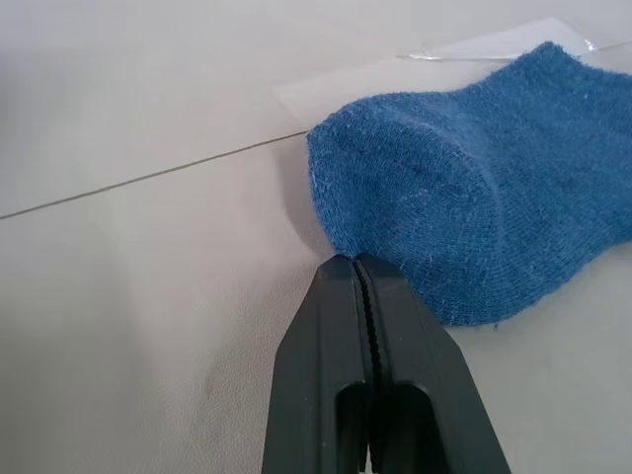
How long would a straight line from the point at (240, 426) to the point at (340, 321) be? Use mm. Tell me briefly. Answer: Around 35 mm, point to point.
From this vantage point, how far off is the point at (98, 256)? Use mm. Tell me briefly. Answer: Estimated at 99 mm.
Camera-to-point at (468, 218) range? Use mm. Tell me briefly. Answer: Estimated at 99 mm.
